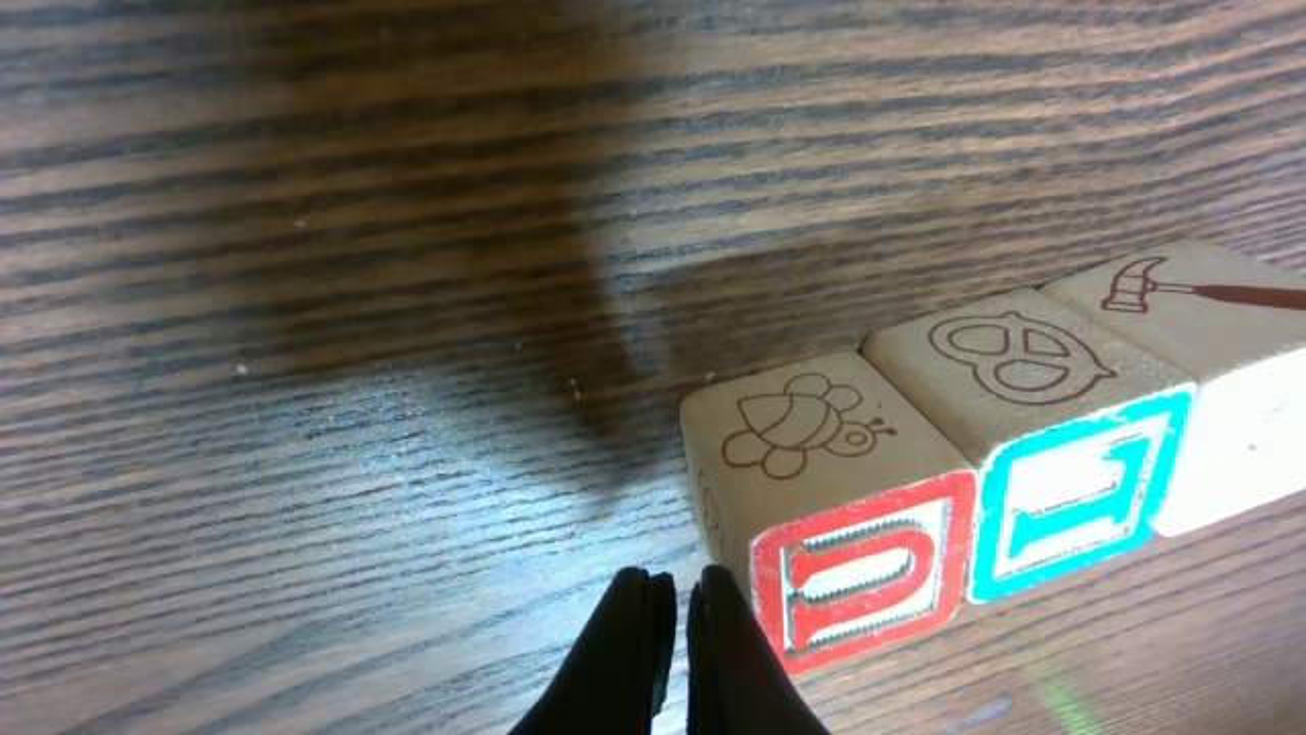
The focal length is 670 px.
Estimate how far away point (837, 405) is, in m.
0.09
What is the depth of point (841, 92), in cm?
8.3
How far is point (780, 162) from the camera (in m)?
0.09
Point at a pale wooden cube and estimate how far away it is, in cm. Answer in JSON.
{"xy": [1204, 305], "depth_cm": 9.3}
